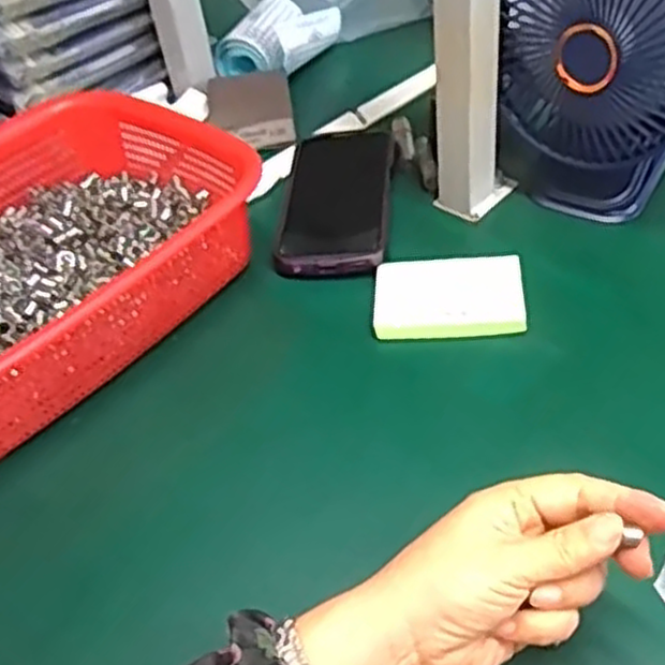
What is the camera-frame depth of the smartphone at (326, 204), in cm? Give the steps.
Edge pixels: (334, 133), (333, 278)
Physical size across the line of sight ~ 10.9 cm
Size in the image = sqrt((334 - 333)**2 + (278 - 133)**2) = 145 px
Focal length ~ 810 px
Depth = focal length * physical size / size in the image = 810 * 10.9 / 145 = 60.9 cm
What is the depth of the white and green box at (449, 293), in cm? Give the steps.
Edge pixels: (373, 304), (525, 297)
Physical size across the line of sight ~ 10.0 cm
Size in the image = sqrt((525 - 373)**2 + (304 - 297)**2) = 152 px
Depth = focal length * physical size / size in the image = 810 * 10.0 / 152 = 53.3 cm
